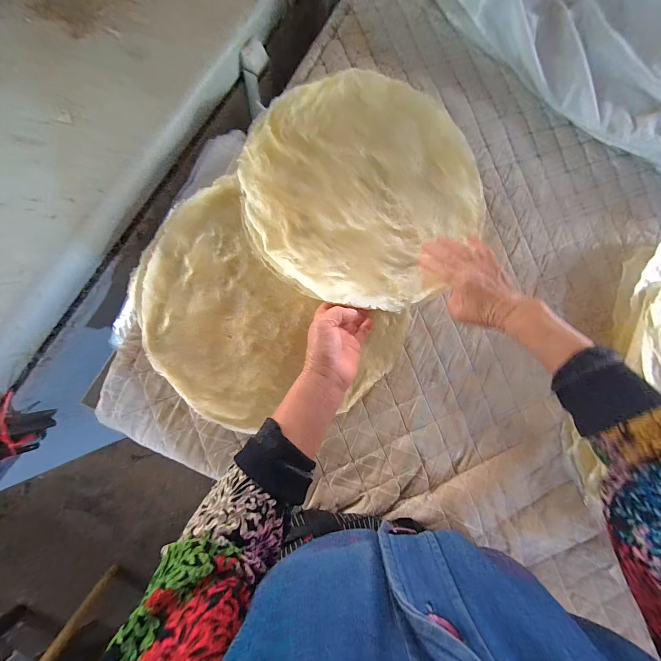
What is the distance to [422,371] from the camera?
1.511 feet

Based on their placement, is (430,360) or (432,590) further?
(430,360)

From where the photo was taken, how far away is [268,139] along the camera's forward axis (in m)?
0.437

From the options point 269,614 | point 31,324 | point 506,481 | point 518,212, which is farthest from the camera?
point 518,212

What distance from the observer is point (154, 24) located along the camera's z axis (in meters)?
0.441

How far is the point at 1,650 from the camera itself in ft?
2.940

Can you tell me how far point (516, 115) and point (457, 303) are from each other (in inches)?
15.08

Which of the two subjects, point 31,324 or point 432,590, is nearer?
point 432,590

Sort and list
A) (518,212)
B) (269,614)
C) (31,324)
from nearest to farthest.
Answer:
(269,614), (31,324), (518,212)

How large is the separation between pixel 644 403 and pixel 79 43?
2.685 feet

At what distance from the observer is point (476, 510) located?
1.383ft

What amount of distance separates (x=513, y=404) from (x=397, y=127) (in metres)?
0.477

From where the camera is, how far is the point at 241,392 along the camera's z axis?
0.407m

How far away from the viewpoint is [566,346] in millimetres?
336

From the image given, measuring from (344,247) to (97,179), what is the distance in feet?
1.170

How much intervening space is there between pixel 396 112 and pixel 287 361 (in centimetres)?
42.0

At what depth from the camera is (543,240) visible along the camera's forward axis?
51.5cm

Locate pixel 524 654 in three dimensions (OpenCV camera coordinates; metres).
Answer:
(0.104, 0.173, 0.159)

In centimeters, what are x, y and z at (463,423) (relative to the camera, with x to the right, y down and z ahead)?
(20.6, 14.4, 45.9)

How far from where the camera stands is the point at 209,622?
0.648ft

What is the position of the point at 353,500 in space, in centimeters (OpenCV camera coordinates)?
(3.3, 24.0, 41.9)

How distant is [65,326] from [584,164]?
2.973 ft
